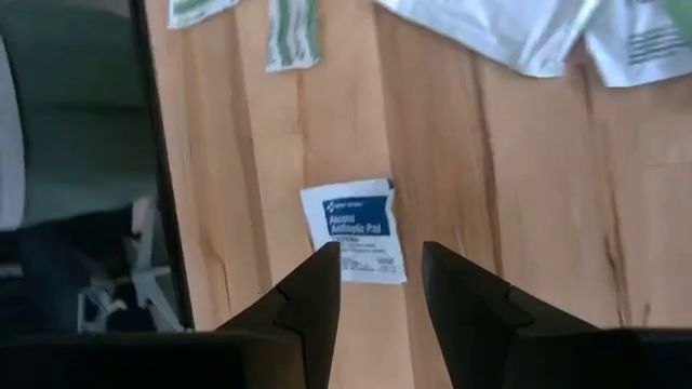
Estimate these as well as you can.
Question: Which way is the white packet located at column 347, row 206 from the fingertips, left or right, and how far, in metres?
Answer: 0.013 metres left.

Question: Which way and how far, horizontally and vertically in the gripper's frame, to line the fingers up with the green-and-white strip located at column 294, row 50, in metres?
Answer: 0.040 metres left, 0.062 metres up.

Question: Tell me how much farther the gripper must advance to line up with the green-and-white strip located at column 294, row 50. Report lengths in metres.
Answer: 0.095 metres.

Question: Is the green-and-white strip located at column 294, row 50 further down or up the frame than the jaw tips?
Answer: Up.

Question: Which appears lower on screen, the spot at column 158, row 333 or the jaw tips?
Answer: The spot at column 158, row 333.

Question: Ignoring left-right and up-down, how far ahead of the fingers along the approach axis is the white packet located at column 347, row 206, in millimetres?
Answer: 62 millimetres.

